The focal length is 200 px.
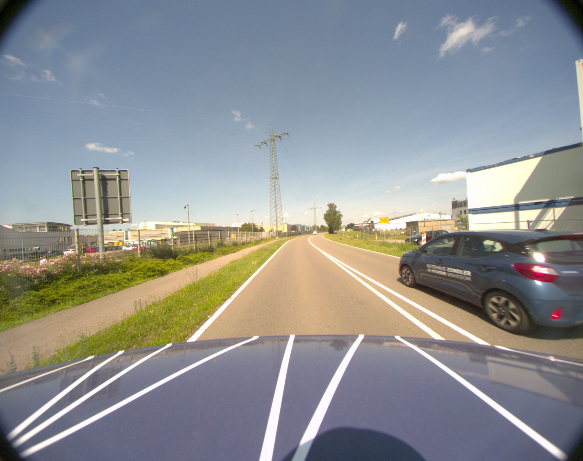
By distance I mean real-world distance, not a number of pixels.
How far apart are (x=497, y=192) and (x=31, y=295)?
68.9 ft

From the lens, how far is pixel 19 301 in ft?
16.1

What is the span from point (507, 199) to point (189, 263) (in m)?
19.1

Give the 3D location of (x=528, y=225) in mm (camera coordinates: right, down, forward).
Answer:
(10837, -320, 9391)

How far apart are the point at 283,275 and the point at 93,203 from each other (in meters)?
8.51

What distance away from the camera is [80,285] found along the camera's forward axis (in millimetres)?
6039

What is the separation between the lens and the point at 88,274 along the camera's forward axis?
22.2 ft

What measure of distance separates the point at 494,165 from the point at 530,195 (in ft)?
8.28

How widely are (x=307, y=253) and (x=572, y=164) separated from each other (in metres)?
14.6

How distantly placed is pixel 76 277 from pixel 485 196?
2049 centimetres

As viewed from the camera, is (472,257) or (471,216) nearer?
(472,257)

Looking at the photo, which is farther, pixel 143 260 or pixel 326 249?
pixel 326 249

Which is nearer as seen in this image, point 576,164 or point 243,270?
point 243,270

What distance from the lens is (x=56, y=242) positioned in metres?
5.85

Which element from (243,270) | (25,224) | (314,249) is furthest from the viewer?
(25,224)

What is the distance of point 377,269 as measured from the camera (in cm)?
852

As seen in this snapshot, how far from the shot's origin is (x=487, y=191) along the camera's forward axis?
13.0 meters

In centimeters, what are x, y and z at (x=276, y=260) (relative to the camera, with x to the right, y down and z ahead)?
(-97, 165, 1220)

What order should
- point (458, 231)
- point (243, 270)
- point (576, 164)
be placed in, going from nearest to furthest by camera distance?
point (243, 270) < point (576, 164) < point (458, 231)

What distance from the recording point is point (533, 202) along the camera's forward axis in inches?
445

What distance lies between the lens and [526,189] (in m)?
11.5

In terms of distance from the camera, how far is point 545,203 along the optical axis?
10.9 m

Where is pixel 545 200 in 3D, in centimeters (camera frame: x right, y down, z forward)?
(1349, -174, 1093)
